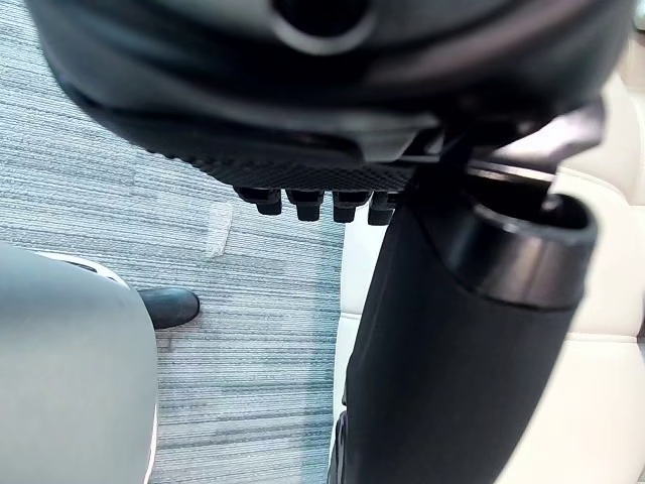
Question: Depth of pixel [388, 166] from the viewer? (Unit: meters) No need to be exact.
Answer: 0.06

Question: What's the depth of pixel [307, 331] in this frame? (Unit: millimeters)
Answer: 623

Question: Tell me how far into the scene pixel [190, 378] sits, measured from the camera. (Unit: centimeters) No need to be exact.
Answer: 55

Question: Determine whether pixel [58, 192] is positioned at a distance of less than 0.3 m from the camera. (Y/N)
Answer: N

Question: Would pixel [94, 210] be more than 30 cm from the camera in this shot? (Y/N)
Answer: Y

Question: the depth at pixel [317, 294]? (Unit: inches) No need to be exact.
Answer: 25

